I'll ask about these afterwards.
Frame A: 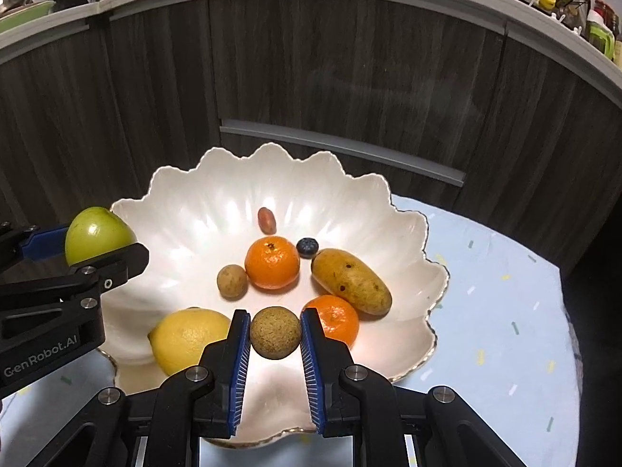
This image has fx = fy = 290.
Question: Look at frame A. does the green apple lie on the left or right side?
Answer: left

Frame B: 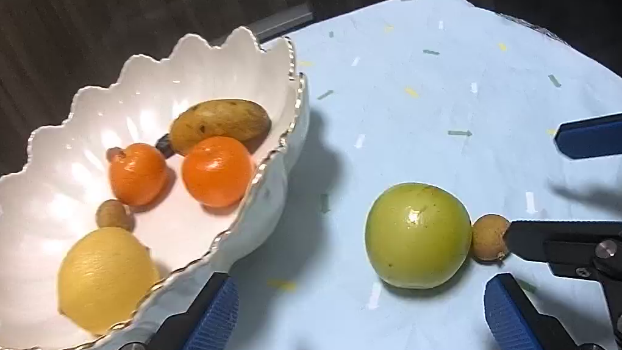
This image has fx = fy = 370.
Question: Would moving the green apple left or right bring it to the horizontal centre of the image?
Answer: left

